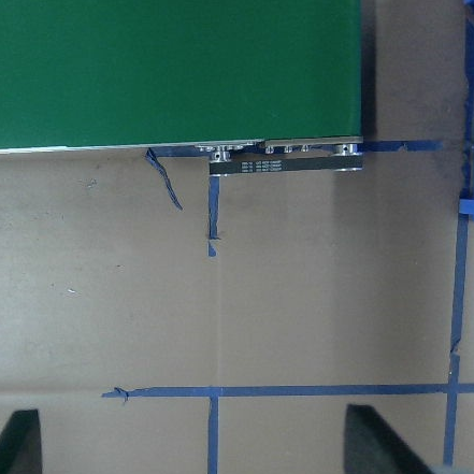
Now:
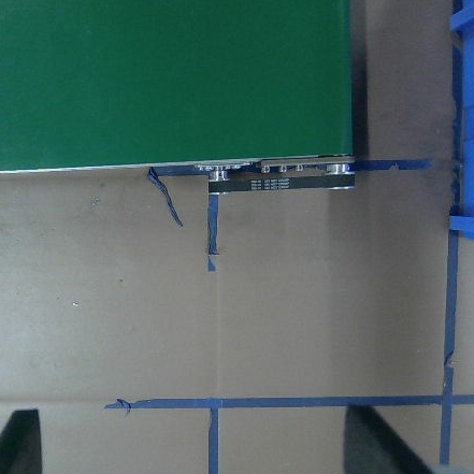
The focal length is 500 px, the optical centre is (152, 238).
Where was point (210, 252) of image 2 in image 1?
[210, 236]
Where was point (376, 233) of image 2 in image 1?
[383, 217]
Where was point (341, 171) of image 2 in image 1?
[348, 152]
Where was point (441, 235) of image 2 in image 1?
[450, 219]
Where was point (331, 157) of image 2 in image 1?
[338, 137]
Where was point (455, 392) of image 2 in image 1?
[461, 381]
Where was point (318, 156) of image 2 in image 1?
[325, 136]
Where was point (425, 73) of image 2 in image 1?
[436, 49]
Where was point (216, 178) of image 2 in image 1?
[218, 159]
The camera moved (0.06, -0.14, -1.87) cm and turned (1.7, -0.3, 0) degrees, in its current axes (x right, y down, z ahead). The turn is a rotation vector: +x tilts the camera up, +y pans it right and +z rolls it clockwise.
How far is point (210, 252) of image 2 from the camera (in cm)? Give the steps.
Match in image 1: (210, 236)
Lens distortion: small
Without the rotation = (210, 236) rotated by (-1.7, 0.3, 0) degrees = (213, 251)
Disparity in x = 213 - 210 = 3 px, too small to triangulate
Estimated depth ≈ 50.4 cm
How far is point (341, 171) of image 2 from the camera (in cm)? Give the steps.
Match in image 1: (348, 152)
Lens distortion: small
Without the rotation = (348, 152) rotated by (-1.7, 0.3, 0) degrees = (350, 167)
Disparity in x = 350 - 341 = 9 px, too small to triangulate
Estimated depth ≈ 42.3 cm
